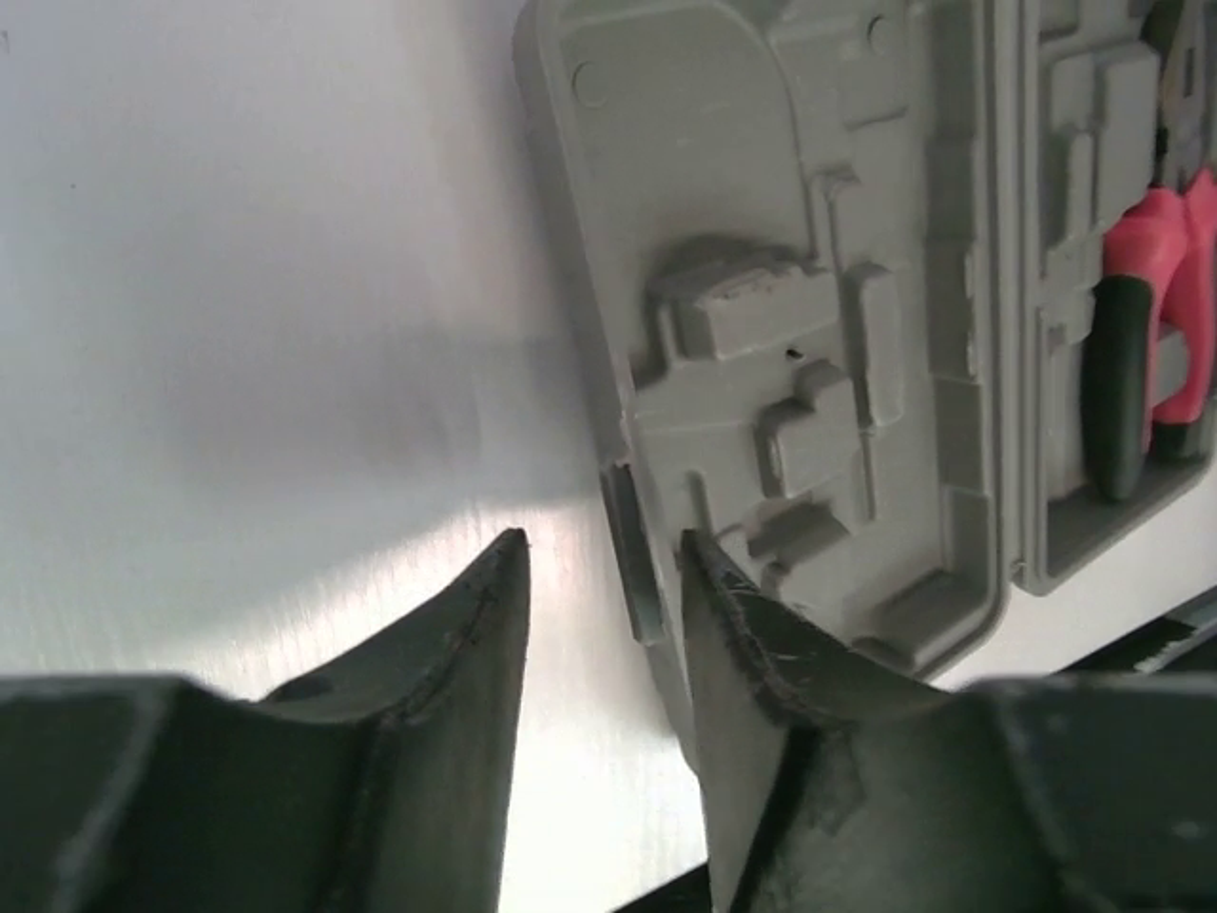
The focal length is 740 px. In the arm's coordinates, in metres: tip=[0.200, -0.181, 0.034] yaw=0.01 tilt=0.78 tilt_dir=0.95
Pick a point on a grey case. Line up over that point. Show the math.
Grey case: at (833, 210)
Going straight down, the gripper lands at: (546, 511)
Offset right in the picture ≈ 0.075 m
Offset up in the picture ≈ 0.067 m
Picture right, in the arm's axes = (cos(yaw), sin(yaw)) = (cos(0.01), sin(0.01)) = (1.000, 0.010)
Picture up, in the arm's axes = (-sin(yaw), cos(yaw)) = (-0.010, 1.000)
Move = offset right × picture right + offset up × picture up = 0.075 × (1.000, 0.010) + 0.067 × (-0.010, 1.000) = (0.074, 0.068) m
Target = tip + move = (0.200, -0.181) + (0.074, 0.068) = (0.274, -0.113) m
Distance to move = √(0.074² + 0.068²) = 0.100 m
Lined up before the move (within 0.02 m)? 0.100 ≥ 0.02, so no
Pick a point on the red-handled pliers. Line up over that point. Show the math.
Red-handled pliers: at (1160, 248)
Going straight down, the gripper lands at: (546, 511)
Offset right in the picture ≈ 0.206 m
Offset up in the picture ≈ 0.058 m
Picture right, in the arm's axes = (cos(yaw), sin(yaw)) = (cos(0.01), sin(0.01)) = (1.000, 0.010)
Picture up, in the arm's axes = (-sin(yaw), cos(yaw)) = (-0.010, 1.000)
Move = offset right × picture right + offset up × picture up = 0.206 × (1.000, 0.010) + 0.058 × (-0.010, 1.000) = (0.205, 0.060) m
Target = tip + move = (0.200, -0.181) + (0.205, 0.060) = (0.405, -0.121) m
Distance to move = √(0.205² + 0.060²) = 0.214 m
Lined up before the move (within 0.02 m)? 0.214 ≥ 0.02, so no
